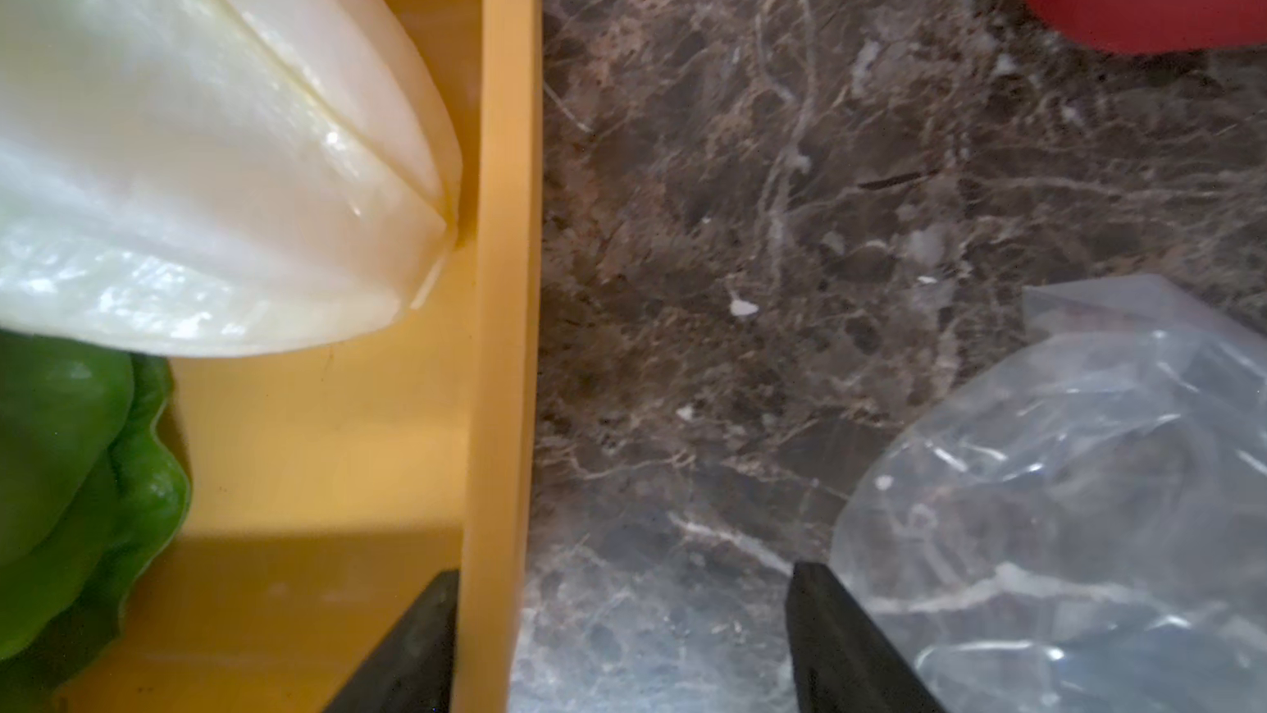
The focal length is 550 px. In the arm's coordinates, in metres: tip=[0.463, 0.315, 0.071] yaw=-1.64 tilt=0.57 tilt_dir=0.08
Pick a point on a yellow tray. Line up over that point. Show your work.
Yellow tray: pixel (359, 448)
Spot straight below the gripper: (655, 502)
Error right in the image ≈ -0.082 m
Error up in the image ≈ 0.012 m
Image right, in the arm's axes = (cos(yaw), sin(yaw)) = (cos(-1.64), sin(-1.64)) = (-0.069, -0.998)
Image up, in the arm's axes = (-sin(yaw), cos(yaw)) = (0.998, -0.069)
Move = error right × image right + error up × image up = -0.082 × (-0.069, -0.998) + 0.012 × (0.998, -0.069) = (0.018, 0.081) m
Target = tip + move = (0.463, 0.315) + (0.018, 0.081) = (0.481, 0.396) m
Distance to move = √(0.018² + 0.081²) = 0.083 m
Lined up before moving (within 0.02 m)? 0.083 ≥ 0.02, so no
